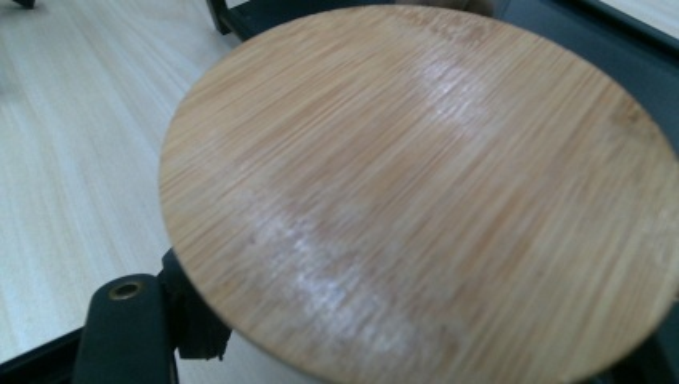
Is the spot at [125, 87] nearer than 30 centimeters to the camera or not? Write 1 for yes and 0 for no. 1
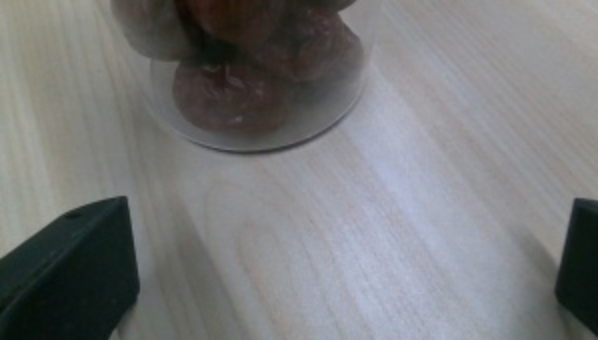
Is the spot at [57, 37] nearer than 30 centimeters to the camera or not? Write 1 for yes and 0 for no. 1
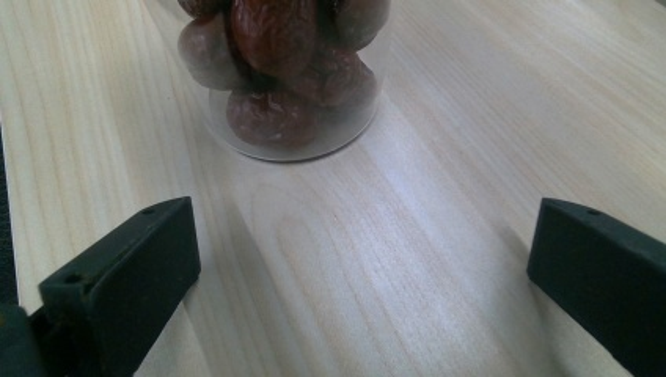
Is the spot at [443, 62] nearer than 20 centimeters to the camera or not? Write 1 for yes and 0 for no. 1
